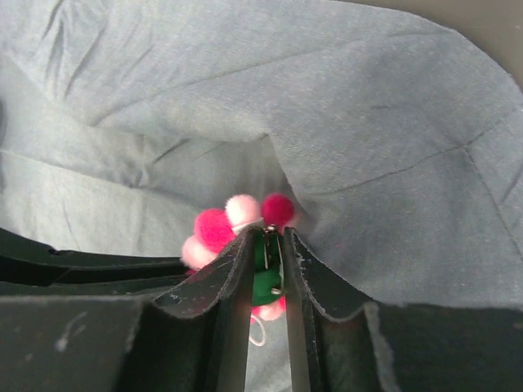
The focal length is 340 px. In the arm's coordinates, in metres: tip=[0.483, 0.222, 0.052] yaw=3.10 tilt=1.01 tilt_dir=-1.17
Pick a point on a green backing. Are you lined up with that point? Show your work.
Green backing: pixel (267, 275)
Spot straight below the gripper: (268, 233)
Offset right in the picture ≈ 0.001 m
Offset up in the picture ≈ -0.018 m
Picture right, in the arm's axes = (cos(yaw), sin(yaw)) = (cos(3.10), sin(3.10)) = (-0.999, 0.042)
Picture up, in the arm's axes = (-sin(yaw), cos(yaw)) = (-0.042, -0.999)
Move = offset right × picture right + offset up × picture up = 0.001 × (-0.999, 0.042) + (-0.018) × (-0.042, -0.999) = (0.000, 0.018) m
New position = tip + move = (0.483, 0.222) + (0.000, 0.018) = (0.483, 0.240) m
Length of the move = √(0.000² + 0.018²) = 0.018 m
Lined up (within 0.02 m)? 0.018 < 0.02, so yes
